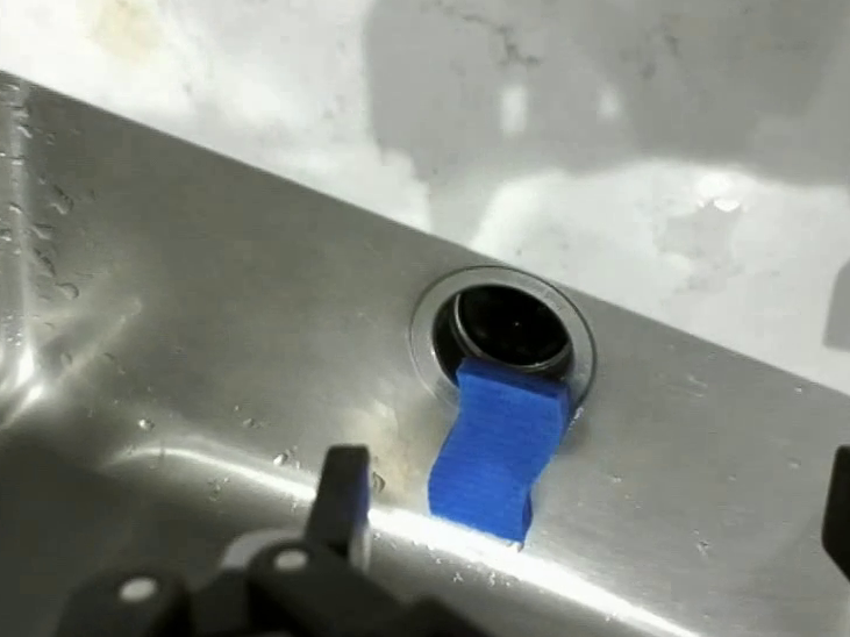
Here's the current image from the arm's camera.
Trimming the image from the top edge downward, which of the blue sponge or the drain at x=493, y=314 stays visible longer?

The blue sponge

For a loop over y counting down from height-1 in top-left-origin pixel coordinates, which is reached first, the drain or the blue sponge?

The blue sponge

